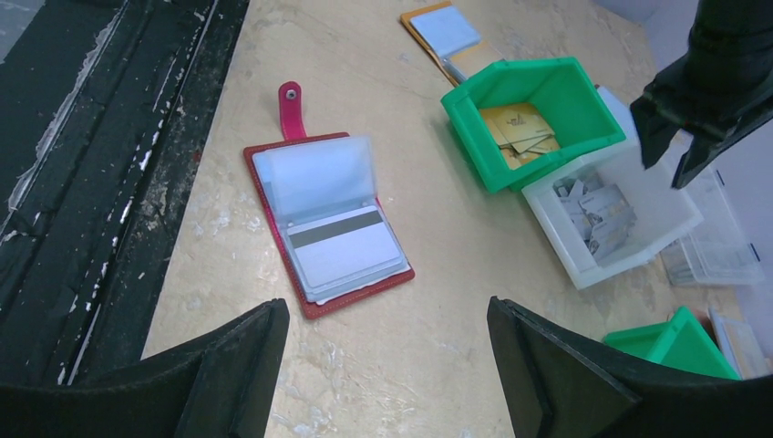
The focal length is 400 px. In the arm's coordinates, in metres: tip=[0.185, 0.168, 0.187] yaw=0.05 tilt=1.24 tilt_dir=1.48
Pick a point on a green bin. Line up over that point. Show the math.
Green bin: pixel (546, 82)
Spot straight below the gripper: (298, 344)
Gap right in the picture ~ 0.267 m
Gap up in the picture ~ 0.316 m
Picture right, in the arm's axes = (cos(yaw), sin(yaw)) = (cos(0.05), sin(0.05)) = (0.999, 0.050)
Picture up, in the arm's axes = (-sin(yaw), cos(yaw)) = (-0.050, 0.999)
Move = gap right * picture right + gap up * picture up = 0.267 * (0.999, 0.050) + 0.316 * (-0.050, 0.999) = (0.251, 0.329) m
Target = tip + move = (0.185, 0.168) + (0.251, 0.329) = (0.436, 0.497) m
Distance to move = sqrt(0.251**2 + 0.329**2) = 0.414 m
Lined up before the move (within 0.02 m)? 0.414 >= 0.02, so no
